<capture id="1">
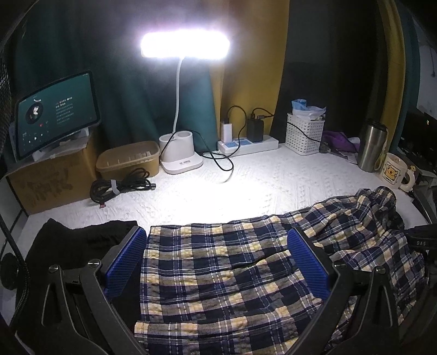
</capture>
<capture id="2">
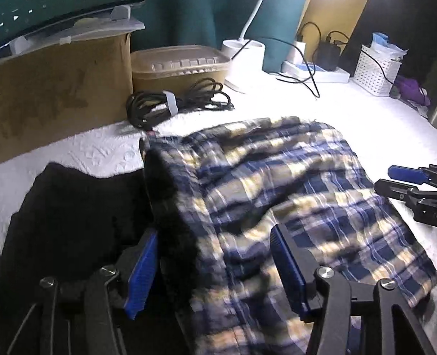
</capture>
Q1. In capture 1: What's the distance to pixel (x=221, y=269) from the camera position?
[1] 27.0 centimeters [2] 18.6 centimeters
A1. 2

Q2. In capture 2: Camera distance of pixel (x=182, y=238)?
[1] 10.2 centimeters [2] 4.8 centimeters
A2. 1

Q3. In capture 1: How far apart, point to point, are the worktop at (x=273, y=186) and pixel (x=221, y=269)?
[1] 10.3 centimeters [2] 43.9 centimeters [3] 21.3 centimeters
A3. 3

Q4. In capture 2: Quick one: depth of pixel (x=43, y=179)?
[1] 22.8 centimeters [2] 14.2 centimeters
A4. 2

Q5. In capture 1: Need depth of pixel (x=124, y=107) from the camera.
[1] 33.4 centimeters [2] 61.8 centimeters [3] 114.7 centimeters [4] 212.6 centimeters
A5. 1

